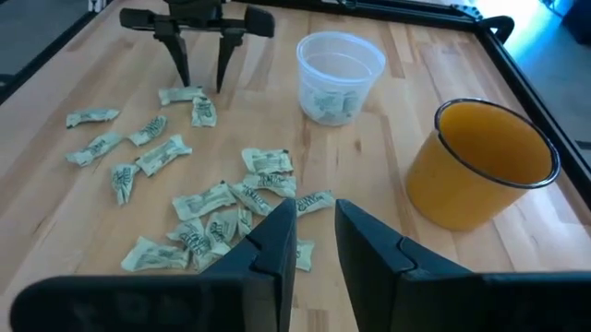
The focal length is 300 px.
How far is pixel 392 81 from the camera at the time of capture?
482mm

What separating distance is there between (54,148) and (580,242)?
59.0 centimetres

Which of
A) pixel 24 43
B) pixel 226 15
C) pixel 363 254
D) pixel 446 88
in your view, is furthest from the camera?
pixel 24 43

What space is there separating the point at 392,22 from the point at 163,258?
60.5cm

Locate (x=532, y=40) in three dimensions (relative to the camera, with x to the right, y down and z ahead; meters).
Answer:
(2.010, -1.050, 2.501)

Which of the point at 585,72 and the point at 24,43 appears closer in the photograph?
the point at 24,43

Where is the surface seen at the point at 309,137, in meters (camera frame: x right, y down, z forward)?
(0.021, -0.034, 0.384)

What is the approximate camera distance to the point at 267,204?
0.31 meters

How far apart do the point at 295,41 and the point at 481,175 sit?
1.288ft

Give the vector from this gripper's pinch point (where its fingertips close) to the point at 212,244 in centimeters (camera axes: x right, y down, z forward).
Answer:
(-8.3, 5.3, 16.0)

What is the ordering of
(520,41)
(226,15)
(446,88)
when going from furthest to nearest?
1. (520,41)
2. (226,15)
3. (446,88)

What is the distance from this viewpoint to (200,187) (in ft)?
1.05

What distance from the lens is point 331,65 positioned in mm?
411

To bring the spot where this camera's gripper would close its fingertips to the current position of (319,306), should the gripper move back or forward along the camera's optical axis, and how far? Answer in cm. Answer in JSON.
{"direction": "forward", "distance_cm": 14.9}

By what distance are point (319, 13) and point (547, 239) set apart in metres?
0.53

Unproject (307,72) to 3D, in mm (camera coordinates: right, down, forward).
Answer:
(17, -105, 341)

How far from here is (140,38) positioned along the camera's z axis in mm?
489

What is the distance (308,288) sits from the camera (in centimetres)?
26.6

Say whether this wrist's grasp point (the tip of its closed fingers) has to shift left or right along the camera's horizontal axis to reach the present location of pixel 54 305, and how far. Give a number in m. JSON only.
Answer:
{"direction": "left", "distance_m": 0.039}

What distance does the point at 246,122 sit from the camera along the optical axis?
0.39m

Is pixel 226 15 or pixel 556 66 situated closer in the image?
pixel 226 15

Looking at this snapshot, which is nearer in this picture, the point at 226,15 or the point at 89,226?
the point at 89,226

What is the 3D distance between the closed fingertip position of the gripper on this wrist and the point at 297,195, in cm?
21.8

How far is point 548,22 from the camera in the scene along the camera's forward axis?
2778 millimetres

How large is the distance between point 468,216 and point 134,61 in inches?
19.06

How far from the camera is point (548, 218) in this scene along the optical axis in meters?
0.34

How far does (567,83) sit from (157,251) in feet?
9.30
